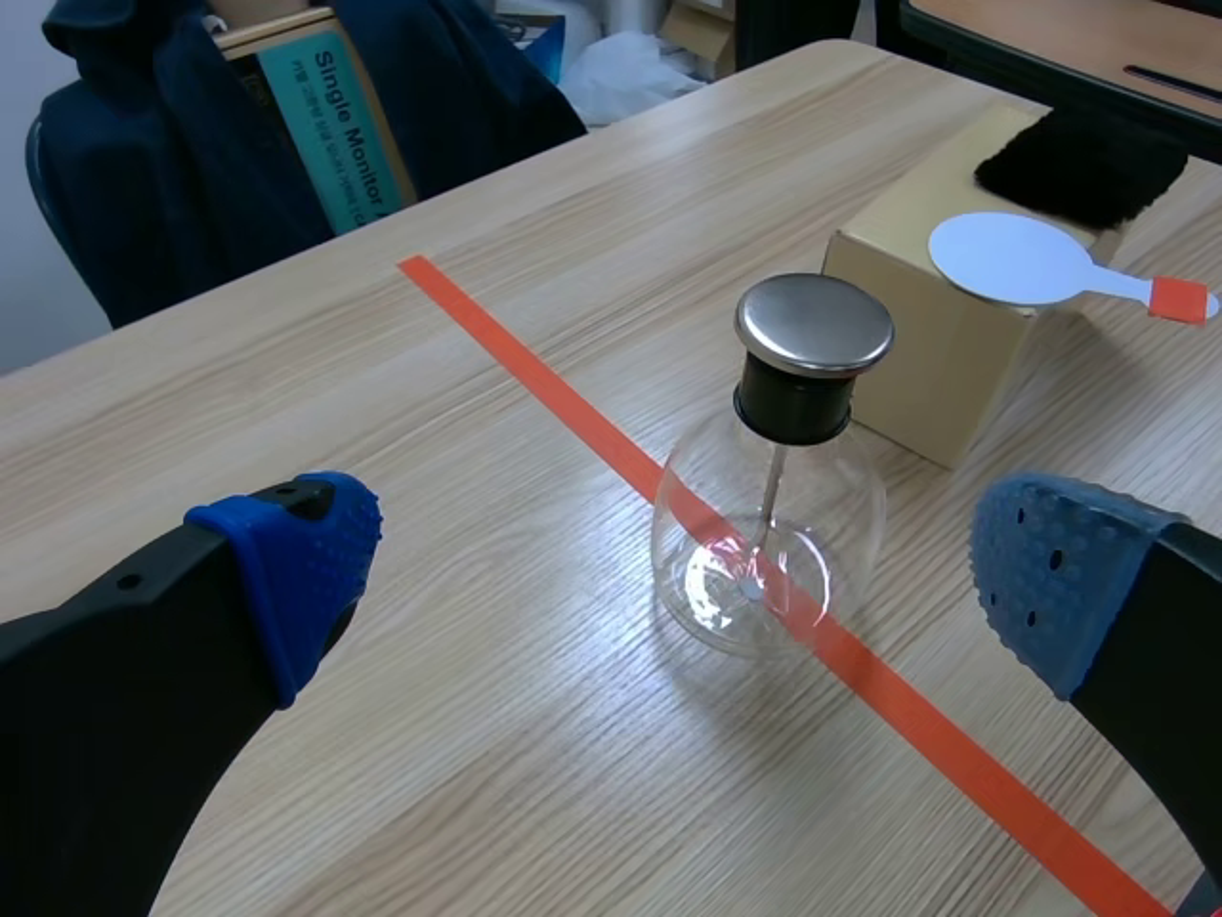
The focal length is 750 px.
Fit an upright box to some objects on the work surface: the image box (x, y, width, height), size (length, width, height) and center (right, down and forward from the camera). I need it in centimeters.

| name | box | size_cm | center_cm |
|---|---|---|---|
| clear glass bottle | [651, 275, 243, 382] | [8.4, 6.1, 15.4] | [5.9, 1.8, 28.1] |

